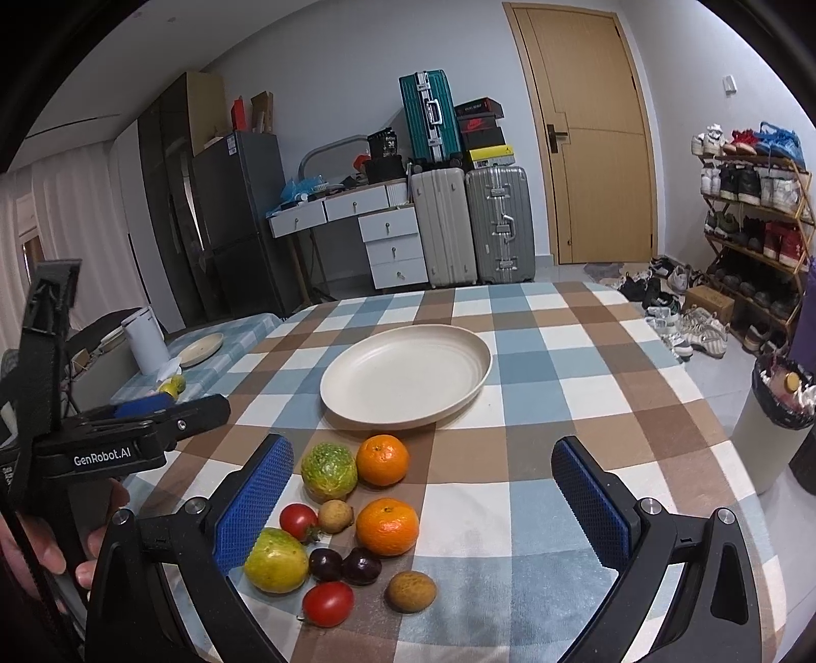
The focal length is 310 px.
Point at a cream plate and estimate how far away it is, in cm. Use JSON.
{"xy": [406, 378], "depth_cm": 37.5}
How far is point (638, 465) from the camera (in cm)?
20.3
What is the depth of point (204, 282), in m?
2.125
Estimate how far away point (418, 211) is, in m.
1.686
